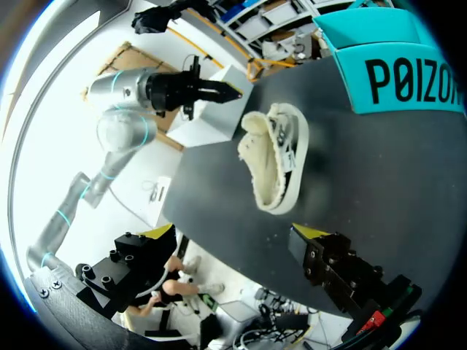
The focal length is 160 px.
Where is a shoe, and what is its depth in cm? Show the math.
Pixel: (266, 160)
Edges: (238, 152), (303, 162)
Span in pixels = √((303 − 238)² + (162 − 152)²) = 66 px
Real span ≈ 13.2 cm
Depth = focal length × real span ÷ span in pixels = 160 × 13.2 ÷ 66 = 32.0 cm
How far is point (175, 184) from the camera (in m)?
0.741
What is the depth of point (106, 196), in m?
1.126
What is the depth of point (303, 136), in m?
0.294
